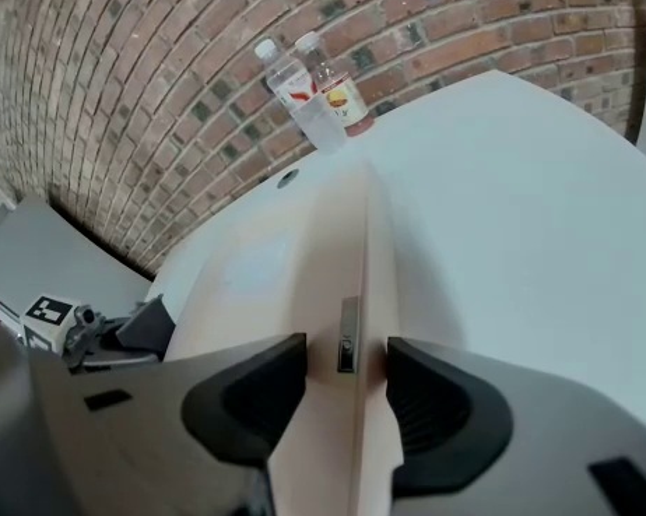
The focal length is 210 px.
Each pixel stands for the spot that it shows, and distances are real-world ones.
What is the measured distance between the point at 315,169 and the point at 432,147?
0.223m

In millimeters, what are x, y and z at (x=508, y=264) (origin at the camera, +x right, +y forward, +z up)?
(132, 120, -9)

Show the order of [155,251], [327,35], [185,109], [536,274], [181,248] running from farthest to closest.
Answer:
[155,251]
[181,248]
[185,109]
[327,35]
[536,274]

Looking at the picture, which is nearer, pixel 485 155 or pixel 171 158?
pixel 485 155

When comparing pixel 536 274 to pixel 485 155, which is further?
pixel 485 155

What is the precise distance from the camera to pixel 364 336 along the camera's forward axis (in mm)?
105

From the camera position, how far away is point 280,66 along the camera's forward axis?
0.841 feet

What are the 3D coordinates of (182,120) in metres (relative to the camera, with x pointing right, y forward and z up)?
(-0.355, 0.408, 0.323)

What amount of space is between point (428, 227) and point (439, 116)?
0.211 metres

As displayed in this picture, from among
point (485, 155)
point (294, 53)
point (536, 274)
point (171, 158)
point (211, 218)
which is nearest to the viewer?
point (536, 274)

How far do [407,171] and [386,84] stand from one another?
0.820 ft

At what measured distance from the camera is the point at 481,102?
20.7 centimetres

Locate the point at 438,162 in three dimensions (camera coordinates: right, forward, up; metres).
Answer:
(0.134, 0.208, 0.109)

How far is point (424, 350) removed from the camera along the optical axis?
8.3 centimetres

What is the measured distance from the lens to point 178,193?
1.968 feet

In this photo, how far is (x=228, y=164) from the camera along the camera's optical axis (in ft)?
1.664

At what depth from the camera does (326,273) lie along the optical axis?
13.1 centimetres

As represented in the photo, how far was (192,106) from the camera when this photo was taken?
381mm

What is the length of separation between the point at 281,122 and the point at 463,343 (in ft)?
1.634

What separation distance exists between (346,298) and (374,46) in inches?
17.30

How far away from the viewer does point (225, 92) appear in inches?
14.07

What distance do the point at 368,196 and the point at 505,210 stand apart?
0.120 m
